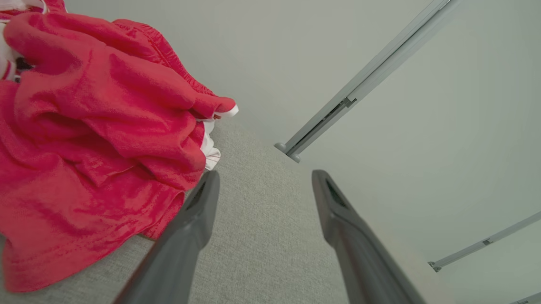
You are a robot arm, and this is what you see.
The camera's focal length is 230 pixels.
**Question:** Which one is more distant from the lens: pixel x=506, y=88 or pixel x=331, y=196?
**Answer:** pixel x=506, y=88

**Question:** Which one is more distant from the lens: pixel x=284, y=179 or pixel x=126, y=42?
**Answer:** pixel x=284, y=179

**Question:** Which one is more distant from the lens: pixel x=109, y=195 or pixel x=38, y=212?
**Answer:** pixel x=109, y=195

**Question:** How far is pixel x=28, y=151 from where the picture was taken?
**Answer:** roughly 13.6 centimeters

